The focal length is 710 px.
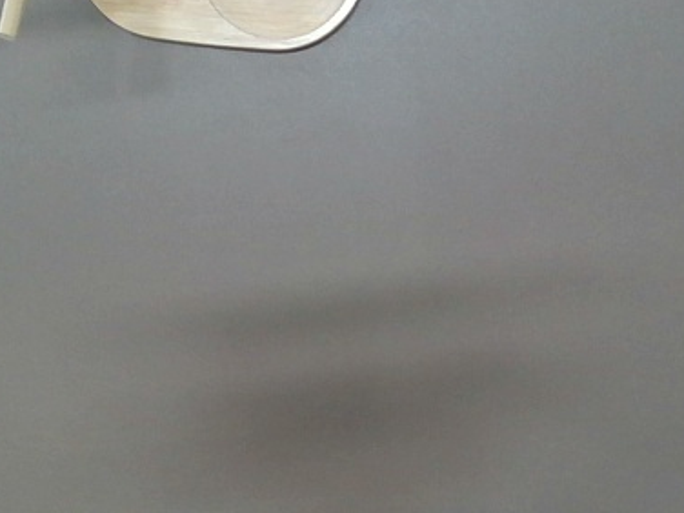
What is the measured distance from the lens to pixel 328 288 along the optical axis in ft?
1.89

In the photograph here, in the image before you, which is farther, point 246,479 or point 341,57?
point 246,479

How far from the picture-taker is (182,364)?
1.941 feet

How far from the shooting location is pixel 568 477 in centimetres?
59.7

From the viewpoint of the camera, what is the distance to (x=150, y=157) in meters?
0.56

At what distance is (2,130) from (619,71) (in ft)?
1.59

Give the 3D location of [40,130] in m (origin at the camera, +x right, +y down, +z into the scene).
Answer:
(-0.237, -0.099, 0.562)

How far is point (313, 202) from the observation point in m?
0.56

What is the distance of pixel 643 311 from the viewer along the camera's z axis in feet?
1.87

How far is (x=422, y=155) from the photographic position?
55.6 cm

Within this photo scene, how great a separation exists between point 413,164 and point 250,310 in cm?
17.8

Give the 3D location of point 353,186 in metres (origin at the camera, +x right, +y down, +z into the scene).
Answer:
(0.010, -0.055, 0.561)

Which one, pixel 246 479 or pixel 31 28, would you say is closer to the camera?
pixel 31 28

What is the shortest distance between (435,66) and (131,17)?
0.765 feet

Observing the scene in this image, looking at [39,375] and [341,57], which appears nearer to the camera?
[341,57]

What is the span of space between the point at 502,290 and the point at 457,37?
0.20 metres

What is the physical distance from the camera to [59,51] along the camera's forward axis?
1.810ft

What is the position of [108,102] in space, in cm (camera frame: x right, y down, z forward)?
(-18.2, -12.0, 55.7)

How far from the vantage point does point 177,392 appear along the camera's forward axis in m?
0.60

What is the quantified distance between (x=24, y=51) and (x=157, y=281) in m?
0.20

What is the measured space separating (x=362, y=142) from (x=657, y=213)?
242 mm
